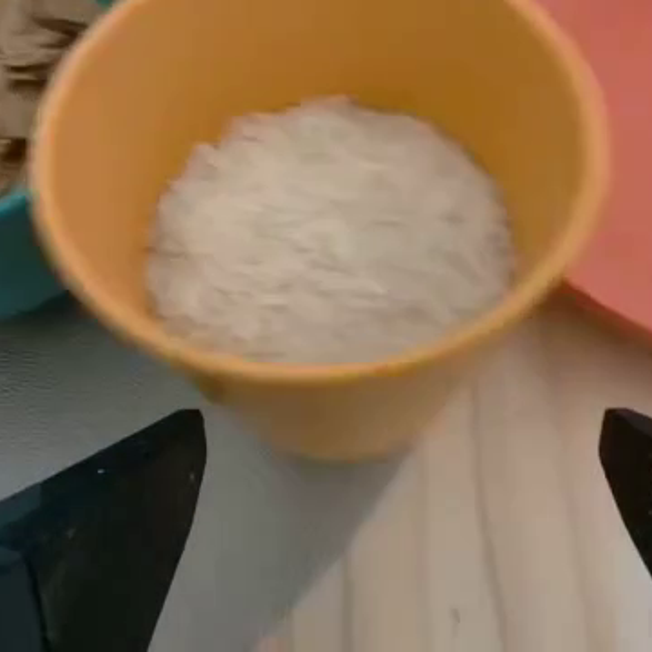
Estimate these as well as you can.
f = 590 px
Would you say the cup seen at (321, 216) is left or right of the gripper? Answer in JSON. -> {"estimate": "left"}
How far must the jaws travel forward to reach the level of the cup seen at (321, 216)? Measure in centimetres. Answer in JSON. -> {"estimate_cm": 1.7}
